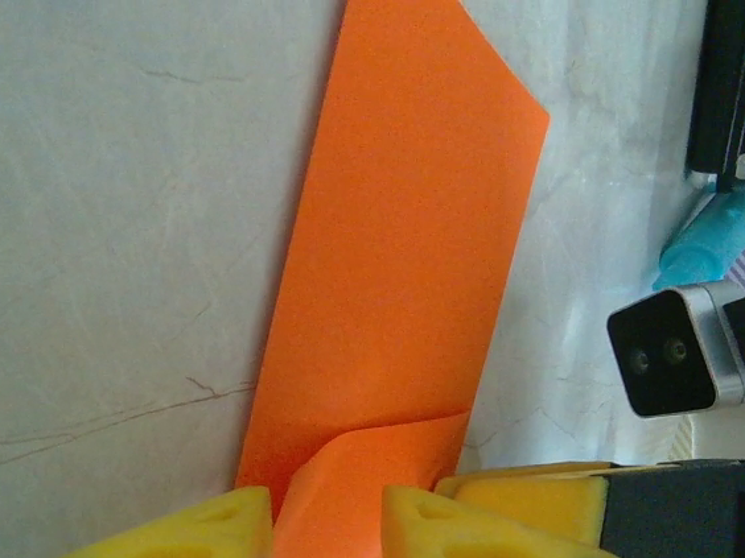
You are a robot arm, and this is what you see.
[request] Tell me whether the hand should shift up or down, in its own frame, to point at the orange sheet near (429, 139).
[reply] up
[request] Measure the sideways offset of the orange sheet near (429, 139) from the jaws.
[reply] right 25 millimeters
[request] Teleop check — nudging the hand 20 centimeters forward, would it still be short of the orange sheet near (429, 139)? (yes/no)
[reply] no
